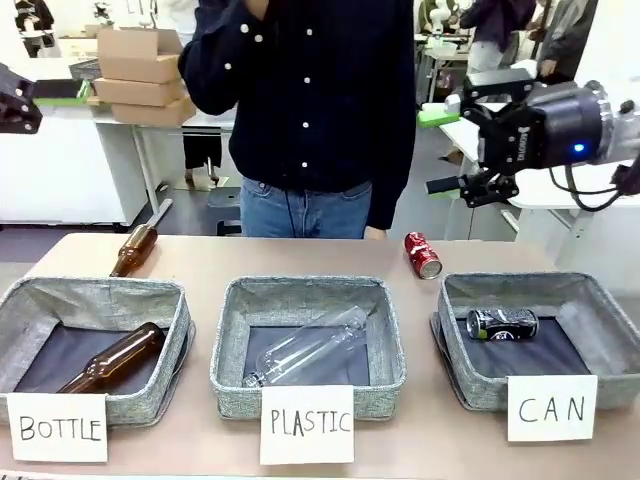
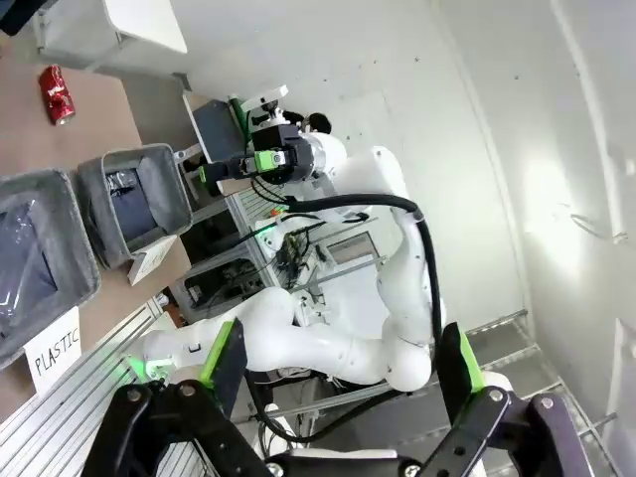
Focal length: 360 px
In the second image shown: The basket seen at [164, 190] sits eight hundred fifty-two millimetres from the camera.
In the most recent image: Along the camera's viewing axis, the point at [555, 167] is two thousand one hundred twenty-nine millimetres out.
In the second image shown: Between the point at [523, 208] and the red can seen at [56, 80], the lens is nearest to the red can seen at [56, 80].
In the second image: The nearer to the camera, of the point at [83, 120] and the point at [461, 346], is the point at [461, 346].
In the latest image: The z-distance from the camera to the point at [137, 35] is one thousand forty-one millimetres.
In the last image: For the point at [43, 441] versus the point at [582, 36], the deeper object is the point at [582, 36].
